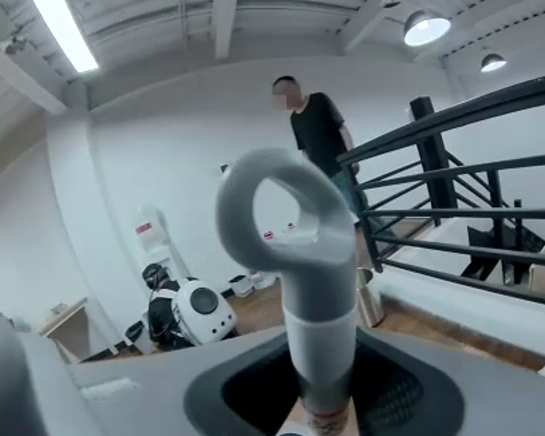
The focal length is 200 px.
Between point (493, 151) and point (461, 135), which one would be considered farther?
point (461, 135)

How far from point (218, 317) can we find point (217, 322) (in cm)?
3.5

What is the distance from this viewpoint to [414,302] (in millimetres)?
943

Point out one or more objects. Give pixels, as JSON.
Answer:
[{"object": "grey handle", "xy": [309, 304]}]

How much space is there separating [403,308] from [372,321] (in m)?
0.22

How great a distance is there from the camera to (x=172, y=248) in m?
2.12

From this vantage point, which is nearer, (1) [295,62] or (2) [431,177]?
(2) [431,177]

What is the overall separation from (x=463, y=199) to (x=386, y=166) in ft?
4.73

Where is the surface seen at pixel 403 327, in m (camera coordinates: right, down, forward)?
(0.684, 0.608, 0.854)

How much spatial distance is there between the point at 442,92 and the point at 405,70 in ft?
4.61

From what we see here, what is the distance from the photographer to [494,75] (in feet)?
7.57

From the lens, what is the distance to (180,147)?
2.24 metres

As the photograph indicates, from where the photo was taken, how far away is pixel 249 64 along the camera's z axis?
2320 millimetres

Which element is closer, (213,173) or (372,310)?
(372,310)

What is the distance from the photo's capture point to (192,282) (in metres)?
1.33

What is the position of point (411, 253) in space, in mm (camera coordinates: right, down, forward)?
(1059, 276, 1294)

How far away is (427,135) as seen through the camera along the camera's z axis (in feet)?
2.02

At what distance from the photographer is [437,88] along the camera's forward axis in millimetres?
3168
